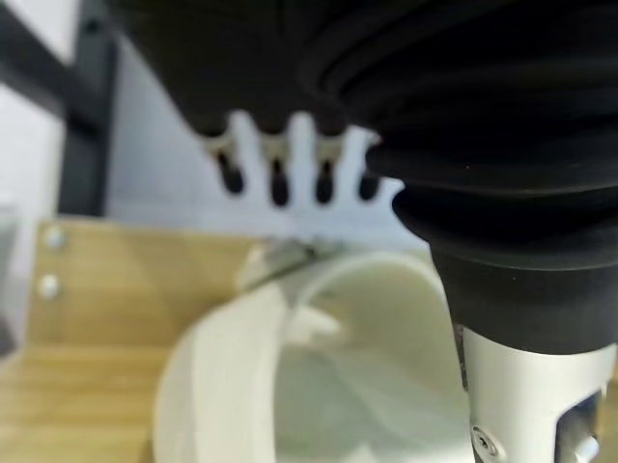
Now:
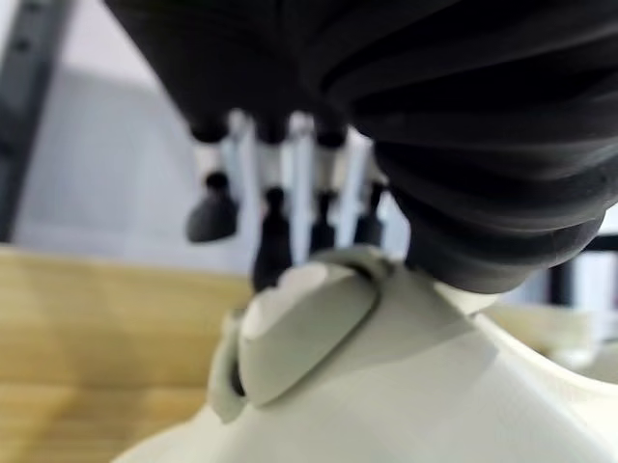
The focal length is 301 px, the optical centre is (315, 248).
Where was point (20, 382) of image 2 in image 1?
[130, 338]
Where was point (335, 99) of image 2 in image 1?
on the gripper
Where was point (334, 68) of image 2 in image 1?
on the gripper
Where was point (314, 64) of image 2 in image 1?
on the gripper
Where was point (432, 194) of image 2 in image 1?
on the gripper
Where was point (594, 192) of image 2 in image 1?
on the gripper
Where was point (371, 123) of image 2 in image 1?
on the gripper
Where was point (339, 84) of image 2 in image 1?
on the gripper
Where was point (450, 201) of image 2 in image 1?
on the gripper
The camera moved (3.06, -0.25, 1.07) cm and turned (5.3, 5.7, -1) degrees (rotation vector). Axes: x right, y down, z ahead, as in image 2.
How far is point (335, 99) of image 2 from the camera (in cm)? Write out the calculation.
Same point in image 1: it moves with the camera, so can't triangulate
Estimated depth ≈ 7.3 cm
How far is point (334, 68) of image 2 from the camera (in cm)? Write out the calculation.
Same point in image 1: it moves with the camera, so can't triangulate
Estimated depth ≈ 6.7 cm
